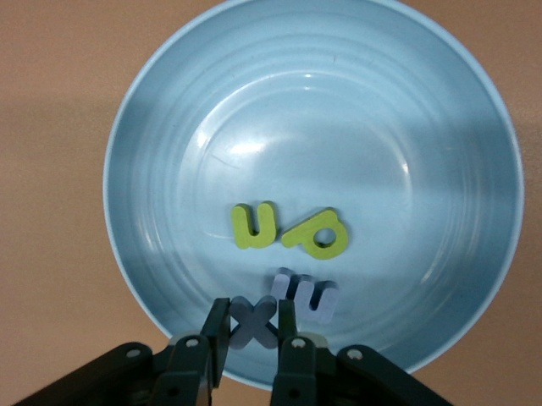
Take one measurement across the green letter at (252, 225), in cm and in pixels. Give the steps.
Real size ≈ 2.3 cm
Opposite edges: (233, 227), (275, 223)
Apparent size = √((275 − 233)² + (227 − 223)²) = 42 px
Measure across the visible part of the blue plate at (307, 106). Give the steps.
Real size ≈ 19.2 cm
Opposite edges: (109, 142), (523, 203)
Apparent size = √((523 − 109)² + (203 − 142)²) = 418 px
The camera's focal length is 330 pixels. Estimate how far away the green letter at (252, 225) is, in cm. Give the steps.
Depth = focal length × real size ÷ apparent size = 330 × 2.3 ÷ 42 = 18.1 cm
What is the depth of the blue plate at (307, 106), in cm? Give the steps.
Depth = focal length × real size ÷ apparent size = 330 × 19.2 ÷ 418 = 15.2 cm
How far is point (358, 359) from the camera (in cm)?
10.7
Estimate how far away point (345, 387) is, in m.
0.10
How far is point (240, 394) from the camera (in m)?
0.22
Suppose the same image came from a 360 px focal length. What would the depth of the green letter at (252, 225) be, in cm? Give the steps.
Depth = focal length × real size ÷ apparent size = 360 × 2.3 ÷ 42 = 19.7 cm
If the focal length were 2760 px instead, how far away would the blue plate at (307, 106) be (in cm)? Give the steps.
Depth = focal length × real size ÷ apparent size = 2760 × 19.2 ÷ 418 = 126.8 cm
